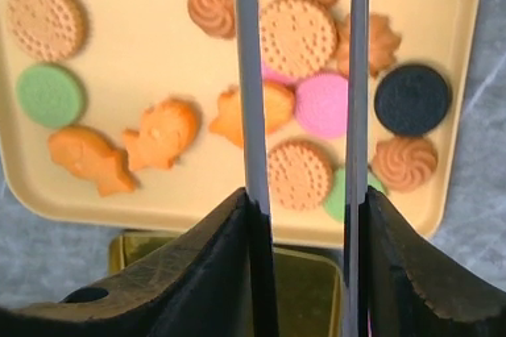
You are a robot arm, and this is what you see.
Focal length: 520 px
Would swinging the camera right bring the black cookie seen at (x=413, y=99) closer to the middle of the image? Yes.
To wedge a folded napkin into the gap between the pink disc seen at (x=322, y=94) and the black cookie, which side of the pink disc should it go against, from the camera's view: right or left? Right.
